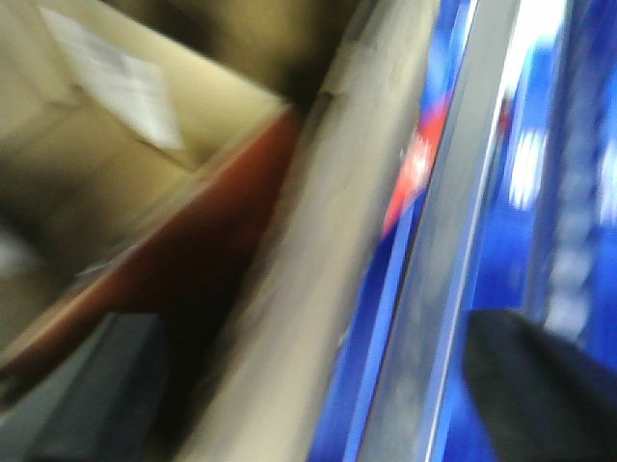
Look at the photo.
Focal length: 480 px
- the steel rail at 453,241 depth (from camera): 13.1 in
- farther from lens, the surface at 128,124 or the surface at 323,302: the surface at 128,124
- dist the surface at 71,259 to the steel rail at 453,241: 10.6 in
- the surface at 576,66 depth: 17.5 in
- more remote of the surface at 306,178 and the surface at 71,259: the surface at 71,259
- distance camera to the surface at 211,430: 4.9 in
- the surface at 327,364 distance from lens: 6.8 in
